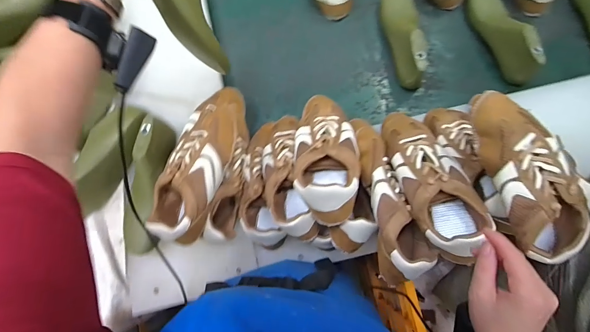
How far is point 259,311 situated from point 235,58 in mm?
585

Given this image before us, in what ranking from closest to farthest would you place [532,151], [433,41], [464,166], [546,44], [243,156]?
[532,151]
[464,166]
[243,156]
[433,41]
[546,44]

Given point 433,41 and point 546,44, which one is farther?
point 546,44

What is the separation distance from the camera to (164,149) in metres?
0.604

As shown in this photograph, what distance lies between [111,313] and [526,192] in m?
0.672

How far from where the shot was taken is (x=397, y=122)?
539mm

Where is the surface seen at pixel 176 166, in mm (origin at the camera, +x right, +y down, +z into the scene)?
(-191, 0, 510)

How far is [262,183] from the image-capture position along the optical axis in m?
0.552

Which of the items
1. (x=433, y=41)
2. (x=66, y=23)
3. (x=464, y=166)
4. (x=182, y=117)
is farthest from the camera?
(x=433, y=41)

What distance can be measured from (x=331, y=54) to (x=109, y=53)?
0.491 m

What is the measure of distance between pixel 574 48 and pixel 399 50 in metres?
0.498

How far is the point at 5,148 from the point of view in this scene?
24.7 centimetres

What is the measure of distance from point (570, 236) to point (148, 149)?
2.157ft

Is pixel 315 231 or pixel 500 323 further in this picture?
pixel 315 231

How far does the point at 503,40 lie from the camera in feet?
2.199

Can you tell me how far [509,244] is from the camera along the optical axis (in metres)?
0.307

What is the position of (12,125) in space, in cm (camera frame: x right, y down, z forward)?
(-22.5, -3.2, 25.1)

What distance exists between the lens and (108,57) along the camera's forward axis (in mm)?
331

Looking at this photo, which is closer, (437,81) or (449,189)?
(449,189)

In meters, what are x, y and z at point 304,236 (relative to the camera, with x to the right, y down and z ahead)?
(0.016, 0.113, 0.507)

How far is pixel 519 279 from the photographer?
11.23 inches

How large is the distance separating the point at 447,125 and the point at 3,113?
57.0 centimetres

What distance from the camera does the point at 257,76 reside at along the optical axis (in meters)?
0.705
